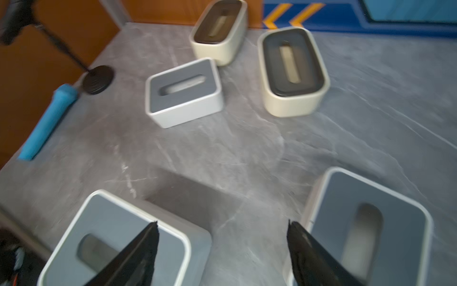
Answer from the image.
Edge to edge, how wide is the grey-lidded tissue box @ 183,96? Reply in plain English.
Looks like 187 mm.
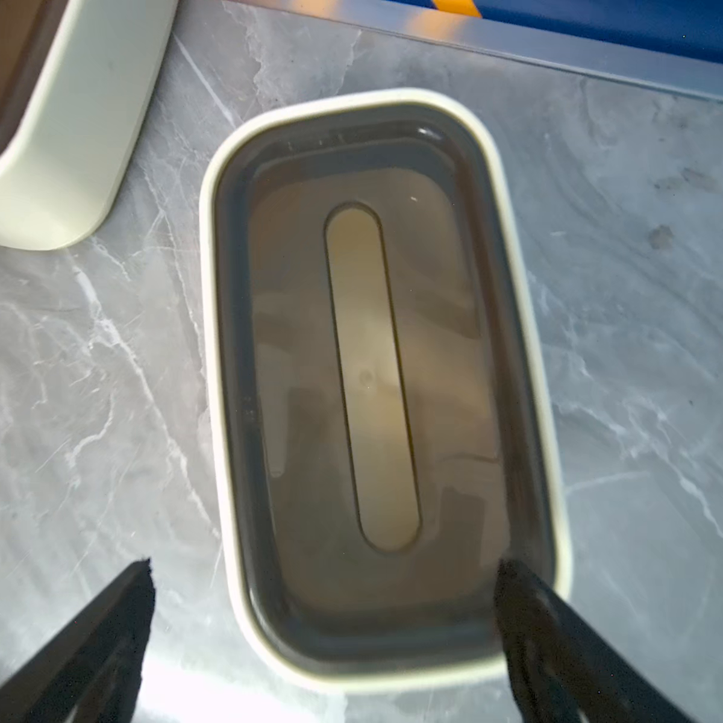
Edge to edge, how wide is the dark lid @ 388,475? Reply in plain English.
Looks like 108 mm.
